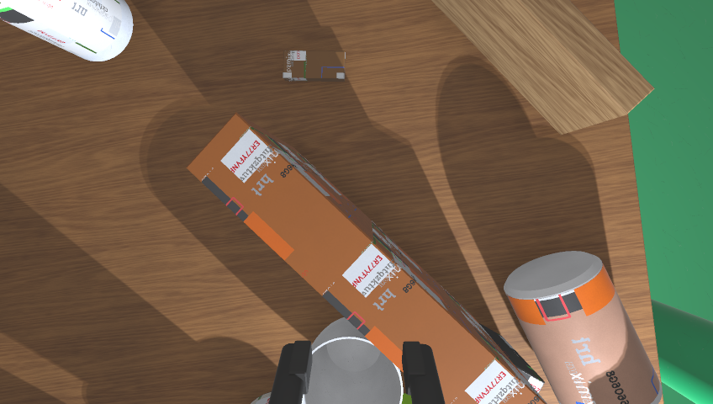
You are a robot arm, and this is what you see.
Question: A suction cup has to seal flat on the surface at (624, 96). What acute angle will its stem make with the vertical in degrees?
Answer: 0°

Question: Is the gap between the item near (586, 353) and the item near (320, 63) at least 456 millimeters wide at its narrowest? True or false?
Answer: False

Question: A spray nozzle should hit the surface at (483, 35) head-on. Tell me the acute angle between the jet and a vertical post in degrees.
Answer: 90°

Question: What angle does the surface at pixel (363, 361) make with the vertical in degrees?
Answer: 90°

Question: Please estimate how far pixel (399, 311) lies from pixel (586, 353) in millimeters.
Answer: 163 millimeters

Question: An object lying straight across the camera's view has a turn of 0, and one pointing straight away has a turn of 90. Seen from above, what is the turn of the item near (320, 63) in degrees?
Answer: 1°

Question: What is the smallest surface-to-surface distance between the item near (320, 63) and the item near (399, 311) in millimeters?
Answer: 61 millimeters

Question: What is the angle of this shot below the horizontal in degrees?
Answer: 88°

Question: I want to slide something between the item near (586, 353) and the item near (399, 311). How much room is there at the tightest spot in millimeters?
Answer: 29 millimeters

